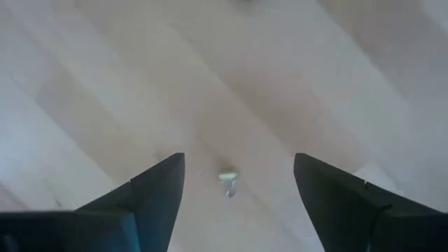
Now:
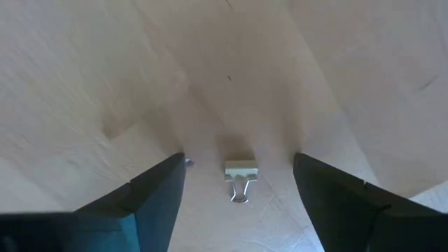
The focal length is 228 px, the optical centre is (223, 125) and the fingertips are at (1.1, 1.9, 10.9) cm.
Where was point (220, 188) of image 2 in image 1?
[218, 188]
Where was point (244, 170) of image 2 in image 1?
[229, 175]
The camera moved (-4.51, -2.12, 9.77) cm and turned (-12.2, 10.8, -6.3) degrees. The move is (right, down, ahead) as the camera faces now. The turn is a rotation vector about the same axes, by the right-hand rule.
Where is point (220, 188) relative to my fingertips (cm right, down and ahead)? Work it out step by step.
Match in image 1: (218, 188)
Lens distortion: small
Corrected for the turn = (218, 188) rotated by (12.2, -10.8, 6.3) degrees = (171, 136)
Parallax in y = 136 - 188 = -52 px
Pixels from centre = 136 - 125 = 11 px
Depth = (focal length · move down - pixels from centre · move ahead) / parallax = (228 · (-2.12) - 11 · 9.77) / (-52) = (-483.36 - 107.47) / (-52) = -590.83 / (-52) = 11.4 cm
Right of the camera = (x - centre x) · depth / focal length = (220 - 223) · 11.4 / 228 = -0.2 cm
Down from the camera = (y - centre y) · depth / focal length = (188 - 125) · 11.4 / 228 = 3.2 cm
Offset = (right, down, depth) - fingertips = (-0.2, 3.2, 11.4) - (1.1, 1.9, 10.9) = (-1.3, 1.3, 0.5) cm
Between the fingers? maybe
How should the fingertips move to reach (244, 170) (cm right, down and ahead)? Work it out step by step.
Match in image 1: (229, 175)
Lens distortion: small
Corrected for the turn = (229, 175) rotated by (12.2, -10.8, 6.3) degrees = (183, 124)
Parallax in x = 183 - 244 = -61 px
Pixels from centre = 183 - 223 = -40 px
Depth = (focal length · move right - pixels from centre · move ahead) / parallax = (228 · (-4.51) - (-40) · 9.77) / (-61) = (-1028.28 - (-390.8)) / (-61) = -637.48 / (-61) = 10.5 cm
Right of the camera = (x - centre x) · depth / focal length = (244 - 223) · 10.5 / 228 = 1.0 cm
Down from the camera = (y - centre y) · depth / focal length = (170 - 125) · 10.5 / 228 = 2.1 cm
Offset = (right, down, depth) - fingertips = (1.0, 2.1, 10.5) - (1.1, 1.9, 10.9) = (-0.1, 0.2, -0.4) cm
Between the fingers? yes
